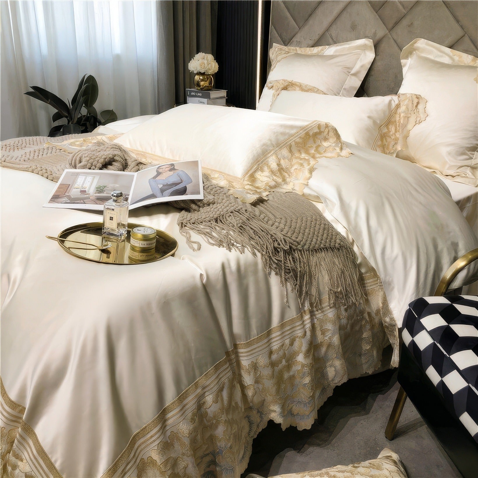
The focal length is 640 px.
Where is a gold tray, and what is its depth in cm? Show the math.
Location: (116, 246)
Endpoints: (58, 240), (175, 250)
Size in pixels = √((175 − 58)² + (250 − 240)²) = 117 px
True size ≈ 29.6 cm
Depth = focal length × true size / size in pixels = 640 × 29.6 / 117 = 161.9 cm
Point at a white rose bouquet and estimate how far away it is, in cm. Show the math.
Location: (203, 64)
Endpoints: (189, 63), (218, 65)
Size in pixels = √((218 − 189)² + (65 − 63)²) = 29 px
True size ≈ 16.1 cm
Depth = focal length × true size / size in pixels = 640 × 16.1 / 29 = 355.3 cm
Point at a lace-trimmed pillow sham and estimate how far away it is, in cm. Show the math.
Location: (237, 146)
Endpoints: (115, 140), (350, 154)
Size in pixels = √((350 − 115)² + (154 − 140)²) = 235 px
True size ≈ 77.2 cm
Depth = focal length × true size / size in pixels = 640 × 77.2 / 235 = 210.2 cm
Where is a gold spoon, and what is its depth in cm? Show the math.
Location: (77, 242)
Endpoints: (45, 236), (110, 247)
Size in pixels = √((110 − 45)² + (247 − 236)²) = 66 px
True size ≈ 16.3 cm
Depth = focal length × true size / size in pixels = 640 × 16.3 / 66 = 158.1 cm
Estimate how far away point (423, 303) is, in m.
1.68
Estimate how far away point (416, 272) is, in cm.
185.7
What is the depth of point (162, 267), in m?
1.52
